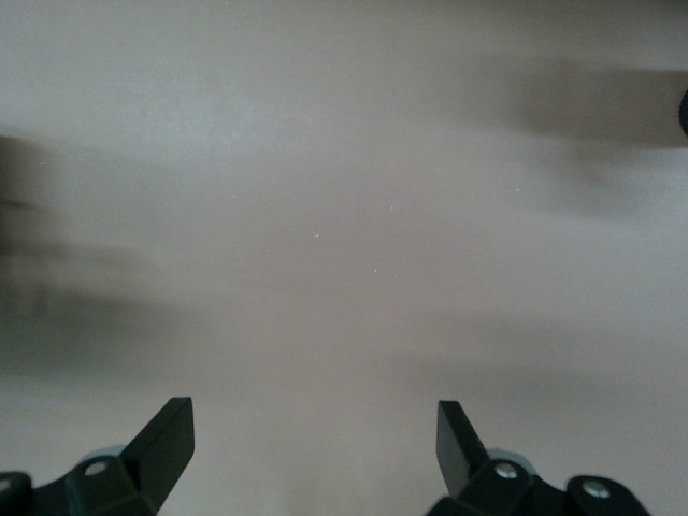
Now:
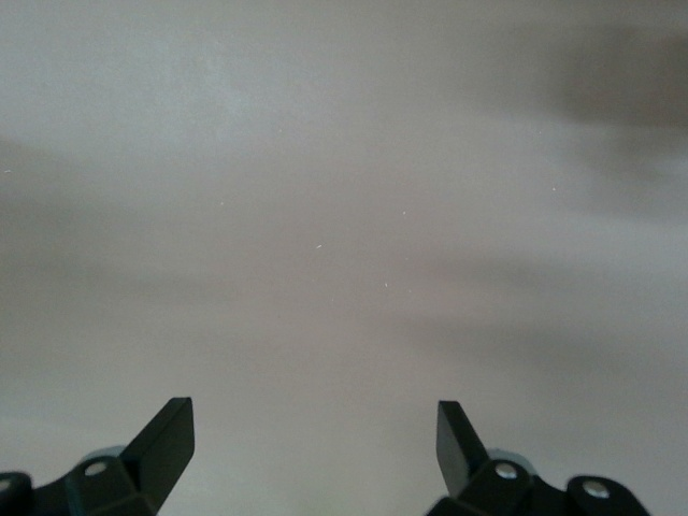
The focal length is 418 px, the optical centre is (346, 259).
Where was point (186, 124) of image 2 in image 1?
[206, 126]
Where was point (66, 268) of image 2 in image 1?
[87, 251]
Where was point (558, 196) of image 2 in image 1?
[521, 196]
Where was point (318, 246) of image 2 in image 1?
[316, 236]
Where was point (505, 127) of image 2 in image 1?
[477, 137]
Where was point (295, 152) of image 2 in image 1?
[299, 153]
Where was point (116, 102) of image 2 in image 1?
[146, 106]
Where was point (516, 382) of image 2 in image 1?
[488, 361]
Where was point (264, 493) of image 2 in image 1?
[257, 470]
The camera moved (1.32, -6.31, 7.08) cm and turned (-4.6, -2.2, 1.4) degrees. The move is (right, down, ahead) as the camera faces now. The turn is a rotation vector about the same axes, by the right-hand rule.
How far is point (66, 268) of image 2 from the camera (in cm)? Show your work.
Same point in image 1: (87, 251)
Lens distortion: small
With the camera's turn undone = (87, 251) rotated by (4.6, 2.2, -1.4) degrees = (107, 224)
Parallax in y = 224 - 268 = -44 px
Pixels from centre = 224 - 259 = -35 px
Depth = (focal length * move down - pixels from centre * move ahead) / parallax = (418 * (-6.31) - (-35) * 7.08) / (-44) = (-2637.58 - (-247.8)) / (-44) = -2389.78 / (-44) = 54.3 cm
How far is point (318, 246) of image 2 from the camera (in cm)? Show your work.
Same point in image 1: (316, 236)
Lens distortion: small
With the camera's turn undone = (316, 236) rotated by (4.6, 2.2, -1.4) degrees = (331, 203)
Parallax in y = 203 - 246 = -43 px
Pixels from centre = 203 - 259 = -56 px
Depth = (focal length * move down - pixels from centre * move ahead) / parallax = (418 * (-6.31) - (-56) * 7.08) / (-43) = (-2637.58 - (-396.48)) / (-43) = -2241.1 / (-43) = 52.1 cm
